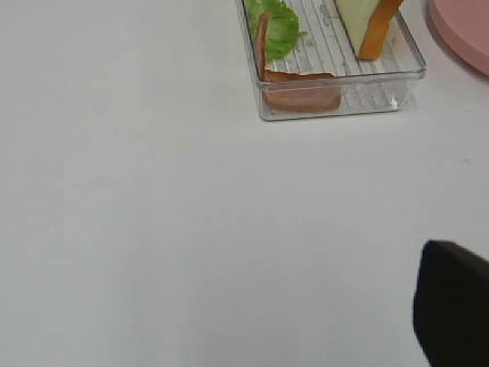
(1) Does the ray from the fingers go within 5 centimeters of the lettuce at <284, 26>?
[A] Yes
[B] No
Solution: B
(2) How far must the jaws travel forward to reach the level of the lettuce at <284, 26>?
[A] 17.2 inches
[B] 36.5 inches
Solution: A
